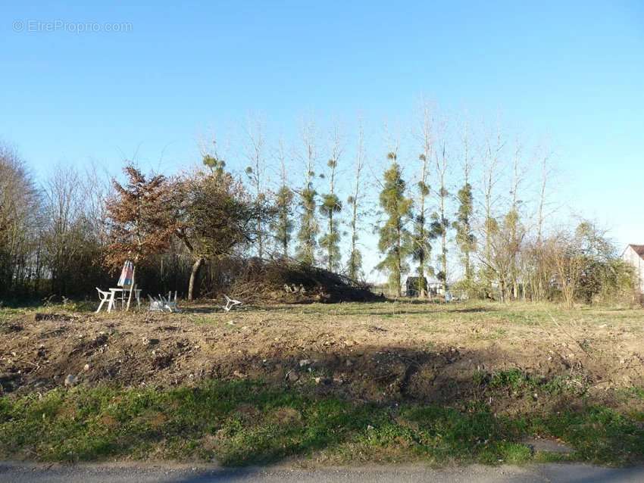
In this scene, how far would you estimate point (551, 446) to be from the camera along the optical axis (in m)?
5.60

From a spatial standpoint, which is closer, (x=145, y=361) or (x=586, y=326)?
(x=145, y=361)

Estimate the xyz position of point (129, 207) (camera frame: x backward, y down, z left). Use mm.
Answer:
(-18078, -1115, 6376)

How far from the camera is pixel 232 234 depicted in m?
21.8

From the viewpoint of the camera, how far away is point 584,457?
5297 mm

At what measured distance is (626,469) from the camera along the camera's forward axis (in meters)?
5.08

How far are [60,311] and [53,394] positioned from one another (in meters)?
7.58

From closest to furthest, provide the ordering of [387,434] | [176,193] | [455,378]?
[387,434] → [455,378] → [176,193]

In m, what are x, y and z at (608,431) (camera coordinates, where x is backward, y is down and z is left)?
(-5.79, 2.01, -3.03)

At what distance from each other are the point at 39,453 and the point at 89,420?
0.69 meters

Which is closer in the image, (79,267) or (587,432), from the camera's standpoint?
(587,432)

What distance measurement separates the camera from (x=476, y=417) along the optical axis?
20.1 feet

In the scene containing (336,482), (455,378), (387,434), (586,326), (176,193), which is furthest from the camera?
(176,193)

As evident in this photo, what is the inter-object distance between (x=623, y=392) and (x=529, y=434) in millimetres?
1690

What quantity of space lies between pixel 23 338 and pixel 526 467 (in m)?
7.05

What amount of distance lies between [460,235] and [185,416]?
2720 centimetres

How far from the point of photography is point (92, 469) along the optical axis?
4.95 m

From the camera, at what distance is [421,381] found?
6.83 metres

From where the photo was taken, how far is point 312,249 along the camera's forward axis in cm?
3181

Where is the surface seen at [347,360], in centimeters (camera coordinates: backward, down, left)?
(-725, 158, -34)

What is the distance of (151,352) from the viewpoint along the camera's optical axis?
7.48m

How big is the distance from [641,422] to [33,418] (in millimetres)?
6697
